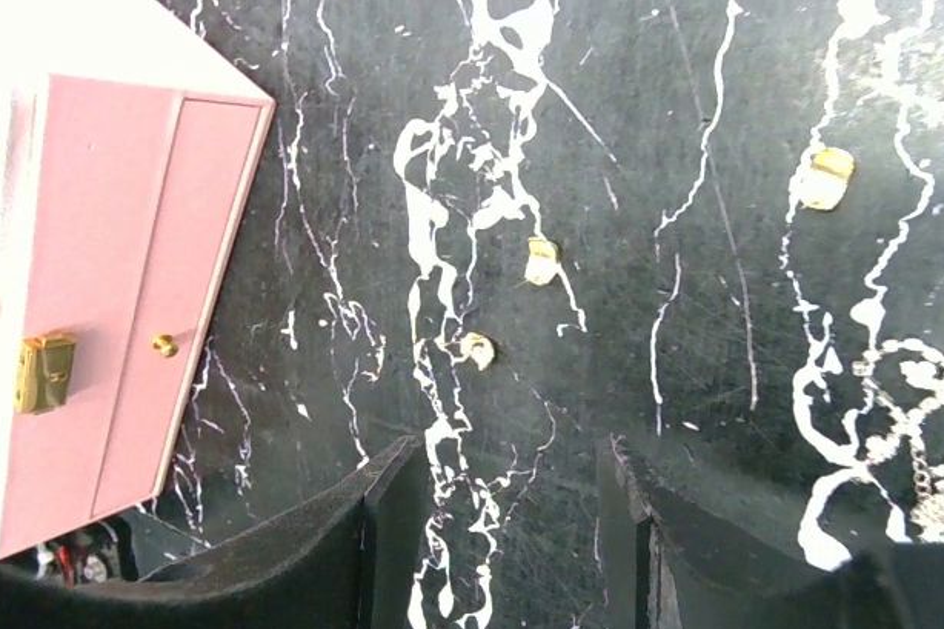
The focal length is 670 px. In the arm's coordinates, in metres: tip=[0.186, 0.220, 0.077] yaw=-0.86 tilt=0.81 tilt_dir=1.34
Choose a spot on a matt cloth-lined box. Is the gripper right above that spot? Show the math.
Matt cloth-lined box: at (119, 305)
Spot straight below the gripper: (627, 385)
Offset right in the picture ≈ -0.188 m
Offset up in the picture ≈ 0.017 m
Picture right, in the arm's axes = (cos(yaw), sin(yaw)) = (cos(-0.86), sin(-0.86)) = (0.652, -0.758)
Picture up, in the arm's axes = (-sin(yaw), cos(yaw)) = (0.758, 0.652)
Move = offset right × picture right + offset up × picture up = -0.188 × (0.652, -0.758) + 0.017 × (0.758, 0.652) = (-0.110, 0.154) m
Target = tip + move = (0.186, 0.220) + (-0.110, 0.154) = (0.076, 0.374) m
Length of the move = √((-0.110)² + 0.154²) = 0.189 m
Lined up (within 0.02 m)? 0.189 ≥ 0.02, so no
